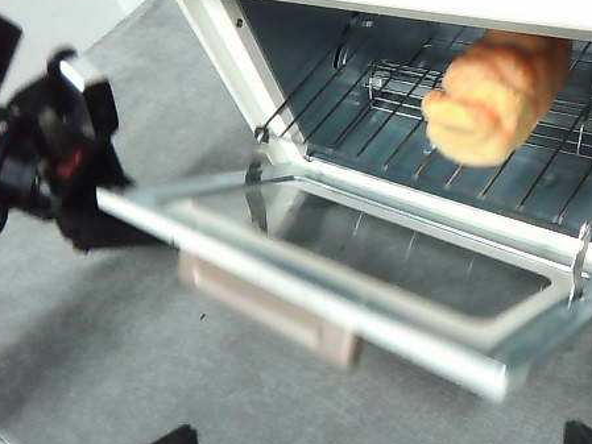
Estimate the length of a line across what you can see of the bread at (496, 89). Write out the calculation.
True span ≈ 5.8 cm
Edge pixels: (457, 58), (536, 121)
Span in pixels = √((536 - 457)² + (121 - 58)²) = 101 px
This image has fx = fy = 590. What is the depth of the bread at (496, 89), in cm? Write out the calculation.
Depth = focal length × true span / span in pixels = 590 × 5.8 / 101 = 33.9 cm
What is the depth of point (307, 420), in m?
0.394
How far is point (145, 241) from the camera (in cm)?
49.0
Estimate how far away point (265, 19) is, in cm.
41.6
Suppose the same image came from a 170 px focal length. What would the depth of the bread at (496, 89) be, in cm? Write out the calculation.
Depth = focal length × true span / span in pixels = 170 × 5.8 / 101 = 9.8 cm
